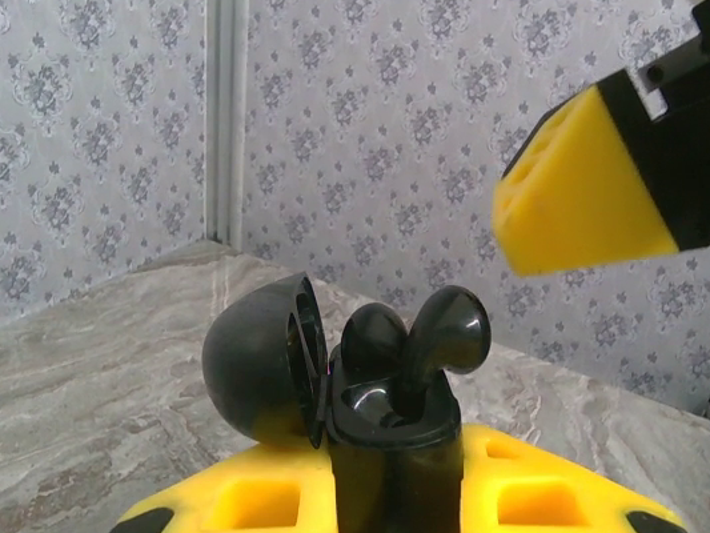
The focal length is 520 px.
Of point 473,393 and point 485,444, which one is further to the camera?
point 473,393

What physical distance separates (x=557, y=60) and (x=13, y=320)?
0.672 meters

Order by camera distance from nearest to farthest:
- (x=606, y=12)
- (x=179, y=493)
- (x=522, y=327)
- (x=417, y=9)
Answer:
(x=179, y=493) < (x=606, y=12) < (x=417, y=9) < (x=522, y=327)

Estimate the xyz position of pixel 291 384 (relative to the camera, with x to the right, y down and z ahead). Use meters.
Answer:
(-0.008, 0.016, 0.070)

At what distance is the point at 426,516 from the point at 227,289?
2.086 feet

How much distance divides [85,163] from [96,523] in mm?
408

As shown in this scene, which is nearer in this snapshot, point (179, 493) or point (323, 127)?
point (179, 493)

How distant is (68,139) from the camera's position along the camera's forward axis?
595mm

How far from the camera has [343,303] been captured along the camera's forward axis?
0.685 metres

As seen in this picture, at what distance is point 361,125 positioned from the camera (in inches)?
27.75

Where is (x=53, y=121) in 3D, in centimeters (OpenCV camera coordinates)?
(-32.0, -15.4, 57.3)

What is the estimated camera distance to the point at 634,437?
0.513m

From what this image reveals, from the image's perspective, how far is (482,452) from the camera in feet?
0.249

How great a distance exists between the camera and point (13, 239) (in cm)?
57.3

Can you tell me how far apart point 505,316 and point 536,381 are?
136 millimetres

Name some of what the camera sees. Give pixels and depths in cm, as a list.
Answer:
- charging case (390, 487): 7.0 cm

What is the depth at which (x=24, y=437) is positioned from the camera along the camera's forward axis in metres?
0.439

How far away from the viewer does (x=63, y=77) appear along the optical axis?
568 mm
